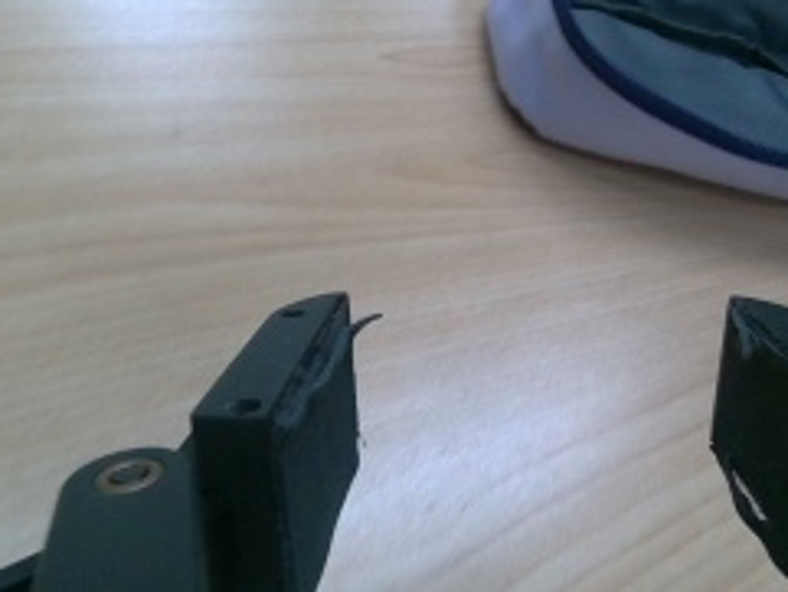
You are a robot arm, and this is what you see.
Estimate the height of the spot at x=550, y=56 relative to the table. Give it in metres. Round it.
Its height is 0.03 m.
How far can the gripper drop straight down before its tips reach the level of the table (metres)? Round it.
The tips are 0.08 m up.
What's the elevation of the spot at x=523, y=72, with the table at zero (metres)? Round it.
Its height is 0.02 m.
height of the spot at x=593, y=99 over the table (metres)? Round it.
It's 0.03 m up.
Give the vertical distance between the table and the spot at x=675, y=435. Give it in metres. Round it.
It's 0.00 m up.
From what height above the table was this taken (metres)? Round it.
The camera is at 0.16 m.
